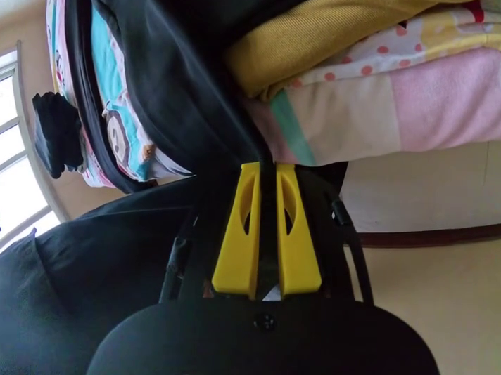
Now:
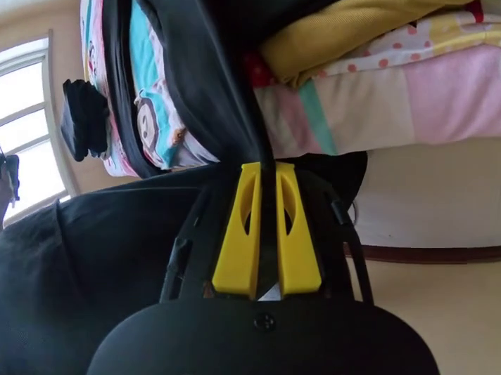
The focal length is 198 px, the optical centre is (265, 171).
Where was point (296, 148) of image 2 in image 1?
hidden
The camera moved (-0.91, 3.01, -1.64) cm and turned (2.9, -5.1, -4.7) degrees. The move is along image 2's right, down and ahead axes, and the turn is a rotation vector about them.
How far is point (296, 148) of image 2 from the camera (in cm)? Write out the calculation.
Same point in image 1: hidden, so can't triangulate
Depth ≈ 23.8 cm
